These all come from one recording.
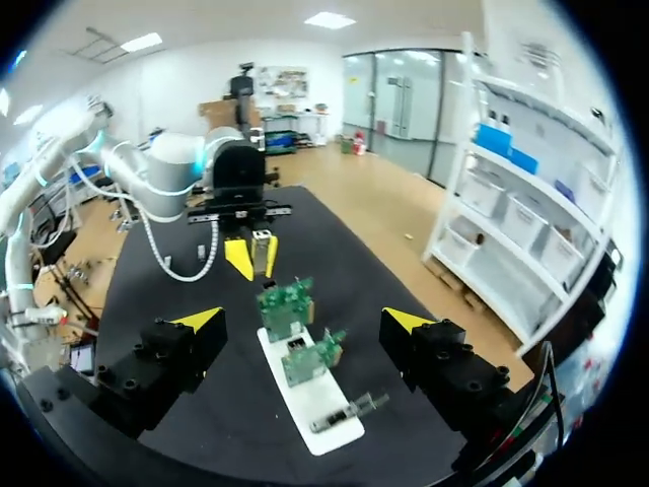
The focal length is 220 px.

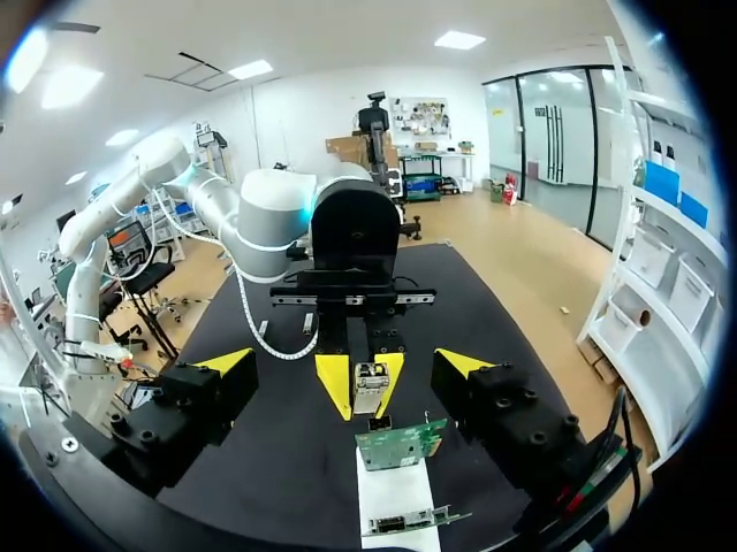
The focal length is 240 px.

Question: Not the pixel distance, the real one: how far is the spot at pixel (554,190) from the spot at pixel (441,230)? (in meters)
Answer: Just about 2.25 m.

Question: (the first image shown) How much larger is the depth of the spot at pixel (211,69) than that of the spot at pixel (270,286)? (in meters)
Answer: I'd say 2.19 m.

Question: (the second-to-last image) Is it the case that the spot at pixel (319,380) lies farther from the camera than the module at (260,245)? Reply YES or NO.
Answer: YES

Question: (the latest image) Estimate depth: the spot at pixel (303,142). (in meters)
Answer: Approximately 3.40 m.

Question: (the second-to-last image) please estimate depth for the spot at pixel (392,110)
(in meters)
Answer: It's roughly 3.23 m from the lens.

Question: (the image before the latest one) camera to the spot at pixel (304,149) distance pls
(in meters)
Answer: Close to 4.01 m.

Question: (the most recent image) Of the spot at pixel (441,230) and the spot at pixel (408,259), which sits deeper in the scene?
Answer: My answer is the spot at pixel (441,230).

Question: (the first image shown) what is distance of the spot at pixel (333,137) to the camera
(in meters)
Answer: About 4.51 m.

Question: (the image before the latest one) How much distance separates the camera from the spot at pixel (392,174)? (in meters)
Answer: Somewhere near 3.07 m.

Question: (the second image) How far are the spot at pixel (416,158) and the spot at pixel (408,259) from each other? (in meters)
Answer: ~3.44 m

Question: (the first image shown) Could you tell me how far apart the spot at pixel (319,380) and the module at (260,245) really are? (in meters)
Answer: 0.22 m or so.

